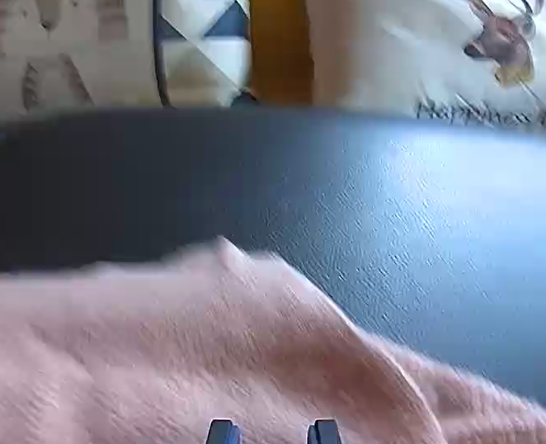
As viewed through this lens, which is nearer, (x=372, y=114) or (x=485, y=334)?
(x=485, y=334)

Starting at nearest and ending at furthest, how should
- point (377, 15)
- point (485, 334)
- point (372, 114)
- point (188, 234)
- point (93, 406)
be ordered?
point (93, 406) < point (485, 334) < point (188, 234) < point (372, 114) < point (377, 15)

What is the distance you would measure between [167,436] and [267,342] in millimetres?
41

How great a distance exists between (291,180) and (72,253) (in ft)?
0.366

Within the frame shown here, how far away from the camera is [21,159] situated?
11.22 inches

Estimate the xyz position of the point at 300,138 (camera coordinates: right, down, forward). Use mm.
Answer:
(15, -48, 286)

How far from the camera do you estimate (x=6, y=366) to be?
13.2cm

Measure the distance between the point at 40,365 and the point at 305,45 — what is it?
25.90 inches

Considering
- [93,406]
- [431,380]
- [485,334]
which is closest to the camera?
[93,406]

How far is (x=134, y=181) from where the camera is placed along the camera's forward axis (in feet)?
0.849

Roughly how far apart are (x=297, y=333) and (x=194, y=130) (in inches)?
7.13

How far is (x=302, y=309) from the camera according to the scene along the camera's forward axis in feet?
0.496

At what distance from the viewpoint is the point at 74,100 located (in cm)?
67.3

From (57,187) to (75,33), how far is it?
480 millimetres

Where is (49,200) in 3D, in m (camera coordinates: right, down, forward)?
(-0.118, -0.014, 0.251)

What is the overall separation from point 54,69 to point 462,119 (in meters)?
0.552

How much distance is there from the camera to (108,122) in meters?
0.309

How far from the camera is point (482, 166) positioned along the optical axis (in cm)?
26.6

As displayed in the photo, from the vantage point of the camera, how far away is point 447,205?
23.8 centimetres

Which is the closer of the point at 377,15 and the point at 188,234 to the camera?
the point at 188,234

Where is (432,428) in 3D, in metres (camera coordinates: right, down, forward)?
(0.043, 0.054, 0.122)

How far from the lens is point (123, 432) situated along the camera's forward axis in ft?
0.387

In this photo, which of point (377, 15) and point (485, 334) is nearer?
point (485, 334)
